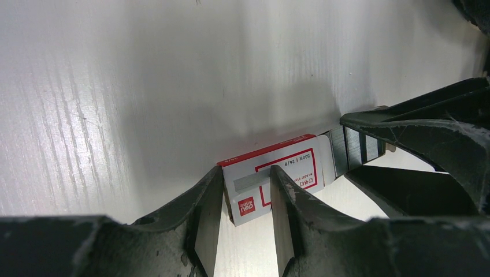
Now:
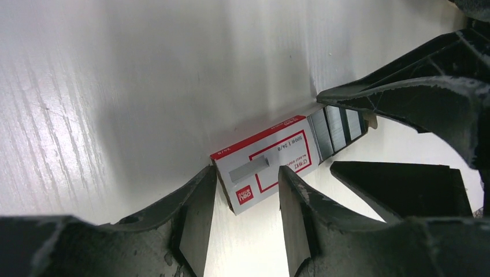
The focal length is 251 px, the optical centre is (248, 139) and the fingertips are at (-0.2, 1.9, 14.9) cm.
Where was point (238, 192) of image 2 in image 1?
[241, 202]
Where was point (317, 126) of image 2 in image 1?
[335, 141]
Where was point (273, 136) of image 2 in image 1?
[281, 151]
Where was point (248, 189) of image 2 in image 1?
[251, 201]
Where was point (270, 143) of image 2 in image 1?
[277, 158]
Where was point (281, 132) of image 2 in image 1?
[289, 148]
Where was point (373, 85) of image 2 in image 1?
[397, 117]
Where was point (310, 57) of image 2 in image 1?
[330, 75]
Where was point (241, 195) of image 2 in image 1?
[243, 206]
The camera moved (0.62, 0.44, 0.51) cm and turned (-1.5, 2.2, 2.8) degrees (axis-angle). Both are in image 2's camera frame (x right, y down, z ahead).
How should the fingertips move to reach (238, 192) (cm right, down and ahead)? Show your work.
In image 1: (241, 202)
Lens distortion: small
Without the rotation = (241, 202) rotated by (1.5, -2.2, -2.8) degrees = (234, 196)
Disparity in x = 234 - 238 = -4 px, too small to triangulate
Depth by eye ≈ 15.0 cm
Right of the camera = (x - centre x) · depth / focal length = (238 - 248) · 15.0 / 251 = -0.6 cm
Down from the camera = (y - centre y) · depth / focal length = (192 - 139) · 15.0 / 251 = 3.2 cm
Offset = (right, down, depth) - fingertips = (-0.6, 3.2, 15.0) - (-0.2, 1.9, 14.9) = (-0.4, 1.3, 0.1) cm
Between the fingers? yes
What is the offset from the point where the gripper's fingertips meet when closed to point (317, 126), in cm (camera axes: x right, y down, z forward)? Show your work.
In image 1: (335, 141)
Lens distortion: small
Without the rotation = (335, 141) rotated by (1.5, -2.2, -2.8) degrees = (324, 130)
Disparity in x = 324 - 317 = 7 px, too small to triangulate
Depth by eye ≈ 17.1 cm
Right of the camera = (x - centre x) · depth / focal length = (317 - 248) · 17.1 / 251 = 4.7 cm
Down from the camera = (y - centre y) · depth / focal length = (126 - 139) · 17.1 / 251 = -0.9 cm
Offset = (right, down, depth) - fingertips = (4.7, -0.9, 17.1) - (-0.2, 1.9, 14.9) = (4.9, -2.8, 2.2) cm
Between the fingers? no
